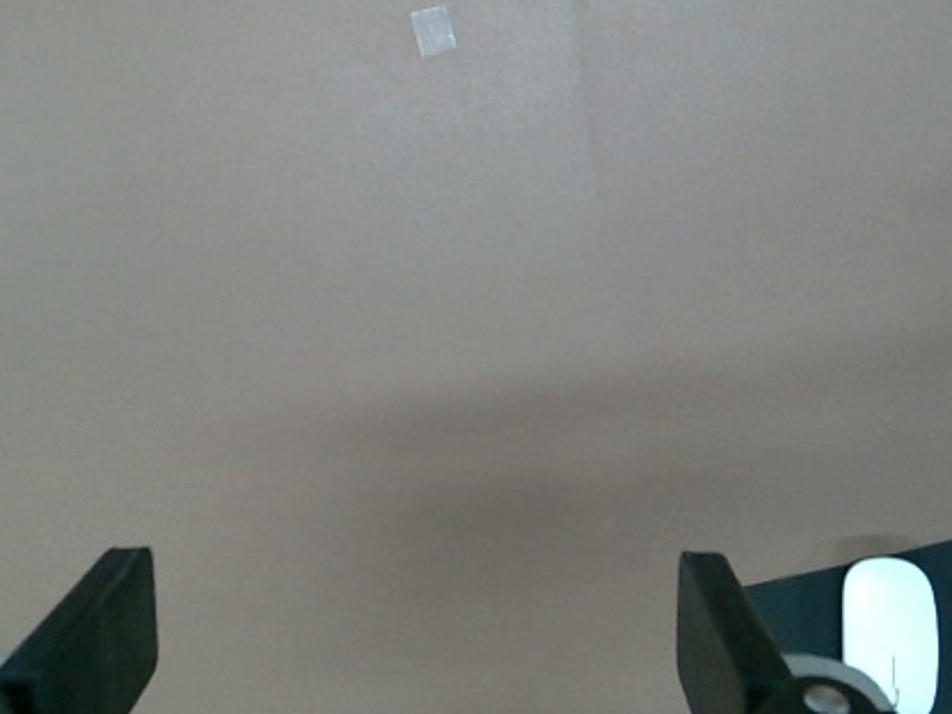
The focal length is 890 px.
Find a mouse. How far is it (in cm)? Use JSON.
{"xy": [891, 621], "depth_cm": 55.9}
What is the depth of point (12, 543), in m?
0.627
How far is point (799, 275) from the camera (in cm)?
56.9
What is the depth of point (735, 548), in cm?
58.3
